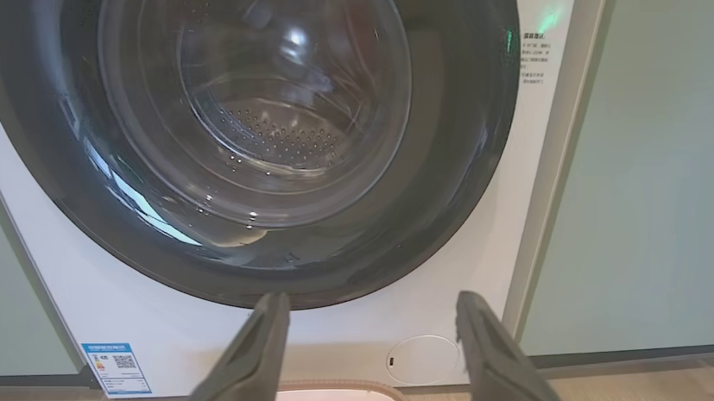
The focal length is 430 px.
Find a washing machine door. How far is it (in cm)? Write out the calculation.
Pixel: (457, 129)
Endpoints: (8, 133), (508, 133)
Size in the image = 508 - 8 = 500 px
Actual size ≈ 47.8 cm
Distance = focal length * actual size / size in the image = 430 * 47.8 / 500 = 41.1 cm
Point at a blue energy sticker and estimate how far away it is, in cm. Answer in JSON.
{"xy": [116, 369], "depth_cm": 61.3}
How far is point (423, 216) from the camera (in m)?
0.461
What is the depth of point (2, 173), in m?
0.441
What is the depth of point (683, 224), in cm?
55.2
